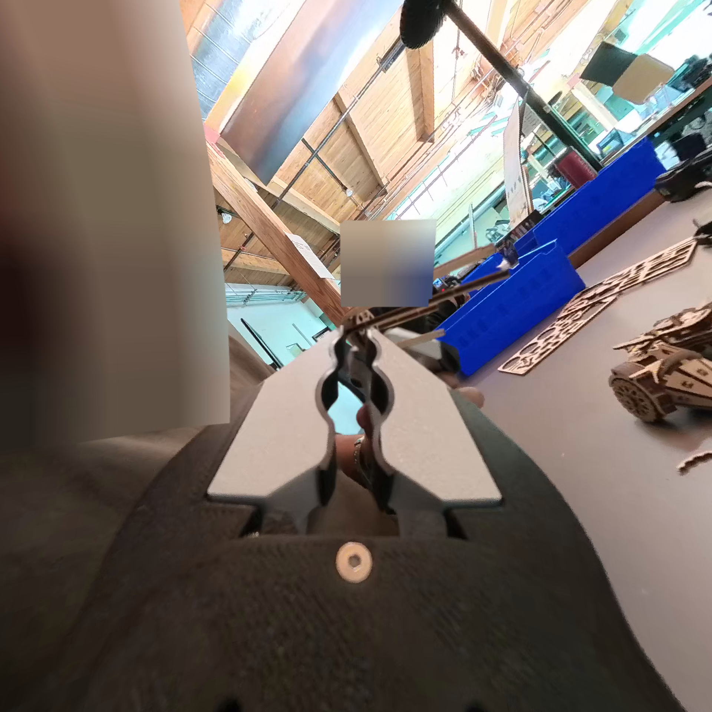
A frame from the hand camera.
From the lens, the built wooden model seen at (662, 377) is about 20 cm away.
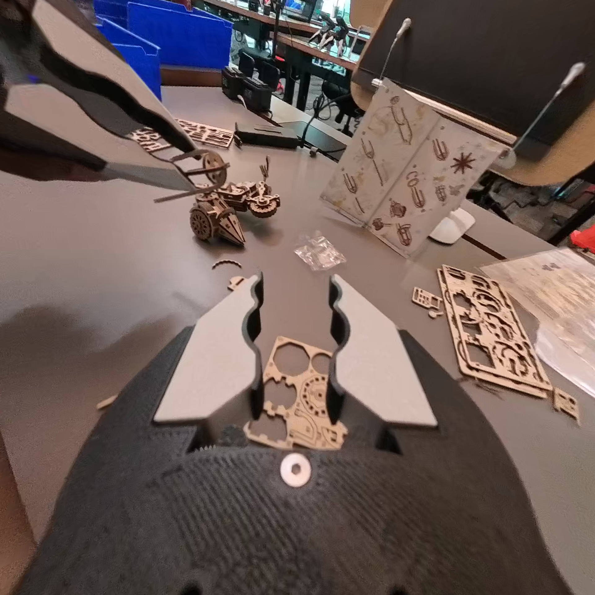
From the lens, the spot at pixel (282, 241) is about 34 cm away.
